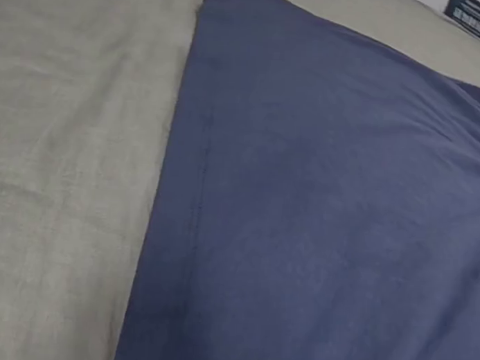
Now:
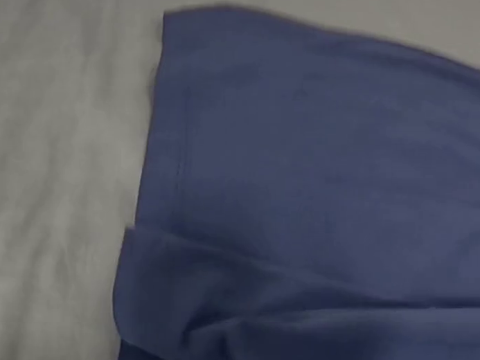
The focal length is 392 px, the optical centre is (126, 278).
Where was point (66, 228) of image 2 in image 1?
[142, 49]
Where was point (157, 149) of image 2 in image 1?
[201, 33]
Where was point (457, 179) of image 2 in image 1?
[396, 101]
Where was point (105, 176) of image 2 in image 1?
[167, 36]
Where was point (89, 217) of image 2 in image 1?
[157, 48]
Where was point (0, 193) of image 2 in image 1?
[94, 29]
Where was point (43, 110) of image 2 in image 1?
[122, 4]
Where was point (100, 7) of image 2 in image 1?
out of view
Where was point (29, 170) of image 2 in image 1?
[115, 24]
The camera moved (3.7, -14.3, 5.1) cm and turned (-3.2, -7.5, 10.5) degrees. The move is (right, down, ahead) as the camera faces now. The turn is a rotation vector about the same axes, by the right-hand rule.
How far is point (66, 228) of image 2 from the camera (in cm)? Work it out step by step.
Same point in image 1: (142, 49)
Lens distortion: too large to triangulate
Depth: about 16.8 cm
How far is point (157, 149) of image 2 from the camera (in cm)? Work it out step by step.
Same point in image 1: (201, 33)
Lens distortion: too large to triangulate
Depth: about 18.4 cm
